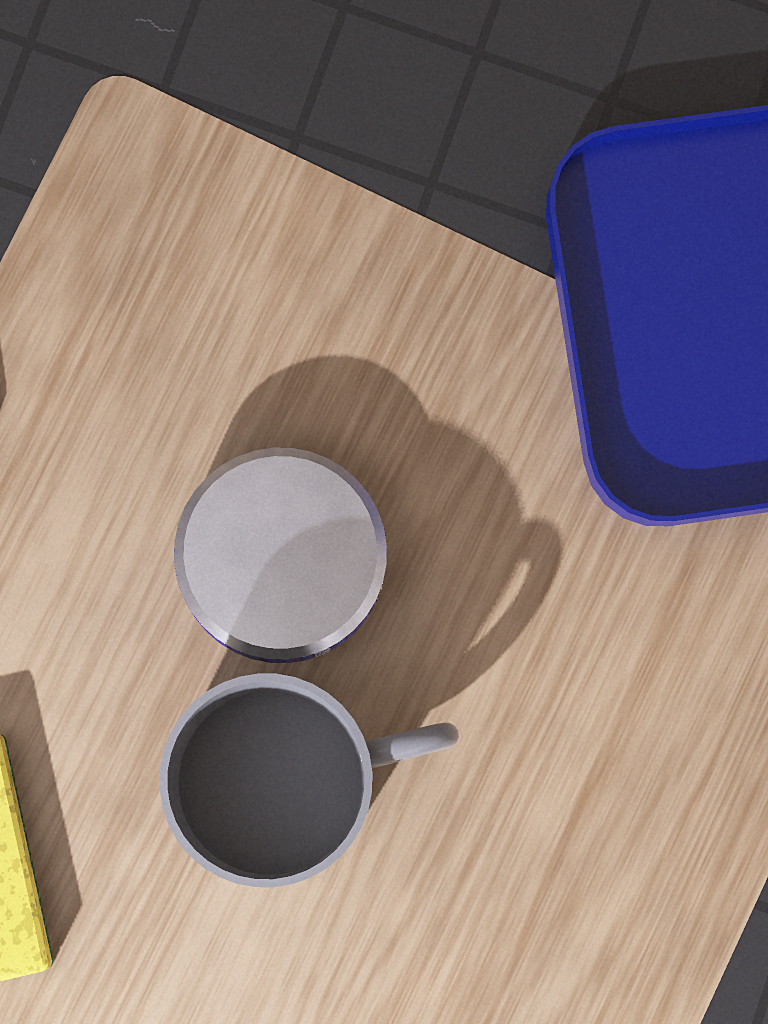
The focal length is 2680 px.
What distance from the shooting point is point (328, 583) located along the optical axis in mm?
1065

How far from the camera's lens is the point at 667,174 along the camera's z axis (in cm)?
112.0

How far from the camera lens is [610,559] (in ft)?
3.62

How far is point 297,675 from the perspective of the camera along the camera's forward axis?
1096 millimetres

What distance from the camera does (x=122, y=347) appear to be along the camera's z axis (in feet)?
3.64

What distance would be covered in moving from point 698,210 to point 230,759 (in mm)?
299

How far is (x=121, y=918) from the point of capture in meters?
1.08

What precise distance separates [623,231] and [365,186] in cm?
10.9

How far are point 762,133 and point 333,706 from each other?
313 mm

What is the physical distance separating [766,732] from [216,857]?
230 millimetres

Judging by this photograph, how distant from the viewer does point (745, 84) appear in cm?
112.9

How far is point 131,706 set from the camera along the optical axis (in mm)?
1093

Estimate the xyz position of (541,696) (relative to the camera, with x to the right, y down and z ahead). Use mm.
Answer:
(64, 75, 1097)

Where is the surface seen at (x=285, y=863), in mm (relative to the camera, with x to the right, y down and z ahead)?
(-40, 142, 1083)
